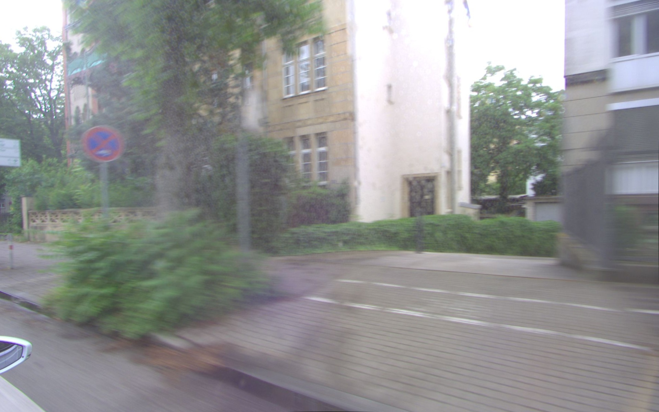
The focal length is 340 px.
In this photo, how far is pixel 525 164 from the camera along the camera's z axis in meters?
26.4

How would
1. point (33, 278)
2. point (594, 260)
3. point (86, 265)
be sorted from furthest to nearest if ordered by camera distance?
point (33, 278)
point (594, 260)
point (86, 265)

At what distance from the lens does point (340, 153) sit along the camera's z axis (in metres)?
14.4

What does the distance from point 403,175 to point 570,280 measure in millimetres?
13790

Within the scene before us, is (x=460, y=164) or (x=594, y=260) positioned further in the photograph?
(x=460, y=164)

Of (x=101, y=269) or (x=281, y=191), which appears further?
(x=281, y=191)

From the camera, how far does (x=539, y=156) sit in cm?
2596

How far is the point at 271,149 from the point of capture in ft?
28.1

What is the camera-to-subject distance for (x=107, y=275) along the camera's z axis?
4815 mm

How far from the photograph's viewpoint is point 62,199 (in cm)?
1418

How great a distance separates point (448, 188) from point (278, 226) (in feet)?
45.8

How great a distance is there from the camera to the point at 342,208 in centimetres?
1413

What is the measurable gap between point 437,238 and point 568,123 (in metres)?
5.41

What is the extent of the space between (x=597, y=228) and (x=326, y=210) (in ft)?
31.5

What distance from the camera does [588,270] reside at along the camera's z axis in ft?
20.1

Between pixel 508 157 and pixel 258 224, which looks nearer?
pixel 258 224

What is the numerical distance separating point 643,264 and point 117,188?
17237mm

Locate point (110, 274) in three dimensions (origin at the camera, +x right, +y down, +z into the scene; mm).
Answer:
(-3147, 862, 4834)

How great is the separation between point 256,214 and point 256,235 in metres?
0.54

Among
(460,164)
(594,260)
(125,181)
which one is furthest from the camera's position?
(460,164)

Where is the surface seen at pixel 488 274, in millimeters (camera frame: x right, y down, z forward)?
(2987, 1131, 6346)

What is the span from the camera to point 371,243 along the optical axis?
429 inches

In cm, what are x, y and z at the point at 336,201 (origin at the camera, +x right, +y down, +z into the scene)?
(30, -46, 1450)
